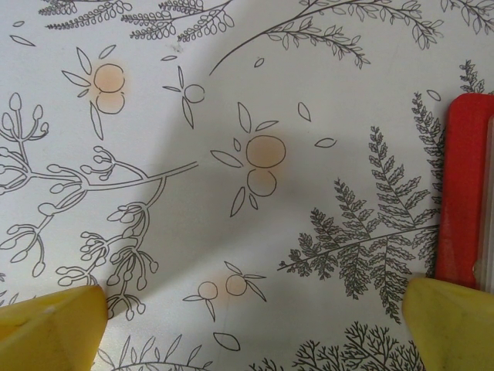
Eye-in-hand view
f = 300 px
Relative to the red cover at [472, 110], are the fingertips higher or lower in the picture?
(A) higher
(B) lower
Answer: B
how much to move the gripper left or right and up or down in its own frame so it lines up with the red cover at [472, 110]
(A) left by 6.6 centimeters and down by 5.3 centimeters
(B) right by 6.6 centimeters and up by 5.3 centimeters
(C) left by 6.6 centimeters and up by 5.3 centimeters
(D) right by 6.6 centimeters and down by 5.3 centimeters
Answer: B
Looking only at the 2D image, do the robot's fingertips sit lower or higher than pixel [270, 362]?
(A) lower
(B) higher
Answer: B
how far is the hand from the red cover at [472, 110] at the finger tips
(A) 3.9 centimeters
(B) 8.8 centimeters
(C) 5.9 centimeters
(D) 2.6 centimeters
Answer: B
